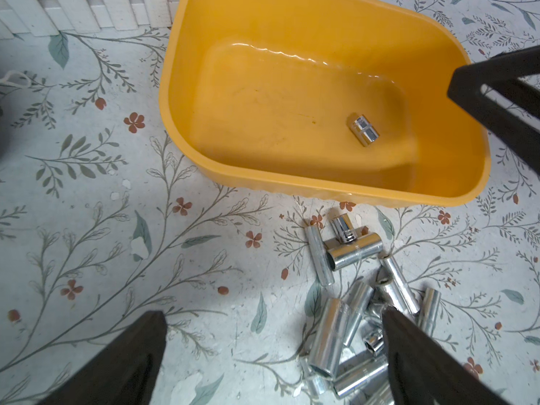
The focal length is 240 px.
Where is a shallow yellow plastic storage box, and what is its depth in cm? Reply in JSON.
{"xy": [289, 53], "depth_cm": 24.7}
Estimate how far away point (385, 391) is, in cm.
18.5
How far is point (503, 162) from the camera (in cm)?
27.4
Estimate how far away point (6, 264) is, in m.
0.16
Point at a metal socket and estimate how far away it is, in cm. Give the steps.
Pixel: (328, 343)
Edges: (315, 335), (343, 341)
Apparent size = √((343 − 315)² + (341 − 335)²) = 29 px
True size ≈ 2.0 cm
Distance from the camera = focal length × true size ÷ apparent size = 240 × 2.0 ÷ 29 = 16.6 cm
